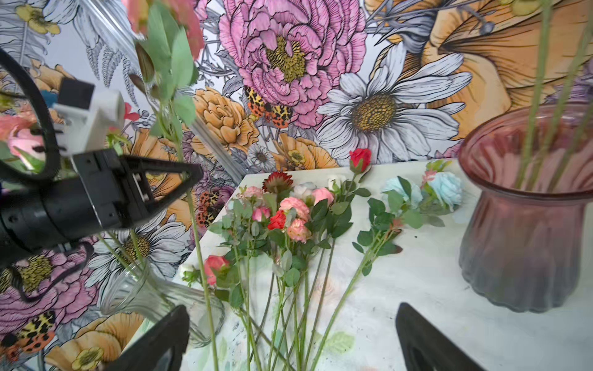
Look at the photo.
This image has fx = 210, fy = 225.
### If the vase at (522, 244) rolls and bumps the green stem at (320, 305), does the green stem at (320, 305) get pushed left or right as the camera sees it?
Left

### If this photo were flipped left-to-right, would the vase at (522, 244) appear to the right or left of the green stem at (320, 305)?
Left

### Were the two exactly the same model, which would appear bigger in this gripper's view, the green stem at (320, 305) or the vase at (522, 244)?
The vase

